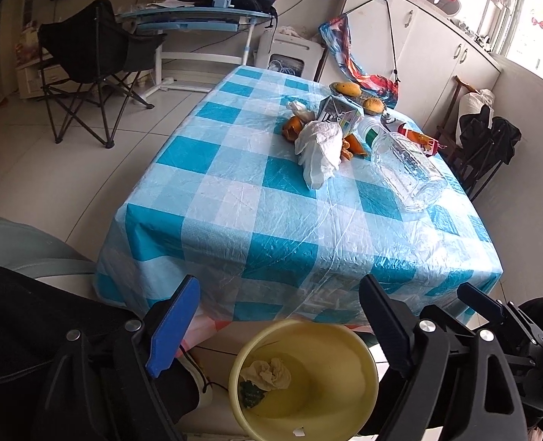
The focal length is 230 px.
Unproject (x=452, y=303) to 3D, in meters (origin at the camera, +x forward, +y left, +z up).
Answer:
(0.270, -0.284, -0.133)

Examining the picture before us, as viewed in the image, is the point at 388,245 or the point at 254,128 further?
the point at 254,128

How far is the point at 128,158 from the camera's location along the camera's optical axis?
83.0 centimetres

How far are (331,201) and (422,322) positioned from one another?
0.576 ft

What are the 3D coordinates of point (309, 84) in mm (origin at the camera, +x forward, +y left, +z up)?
(485, -89, 323)

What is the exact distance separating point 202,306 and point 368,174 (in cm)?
27.6

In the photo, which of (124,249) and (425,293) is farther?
(425,293)

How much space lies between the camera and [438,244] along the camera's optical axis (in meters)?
0.224

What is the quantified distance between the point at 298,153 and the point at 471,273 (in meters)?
0.267

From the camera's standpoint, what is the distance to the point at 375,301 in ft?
0.288

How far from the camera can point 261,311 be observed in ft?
0.893

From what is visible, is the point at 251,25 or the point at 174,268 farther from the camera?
the point at 251,25

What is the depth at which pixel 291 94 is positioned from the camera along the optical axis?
16.22 inches

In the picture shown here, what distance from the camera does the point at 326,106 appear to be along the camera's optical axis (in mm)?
268

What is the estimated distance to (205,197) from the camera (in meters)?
0.198

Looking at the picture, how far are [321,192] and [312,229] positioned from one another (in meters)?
0.054

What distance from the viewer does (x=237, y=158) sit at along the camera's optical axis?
0.803 feet

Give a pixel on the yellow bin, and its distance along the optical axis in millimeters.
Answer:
(303, 386), 431 millimeters
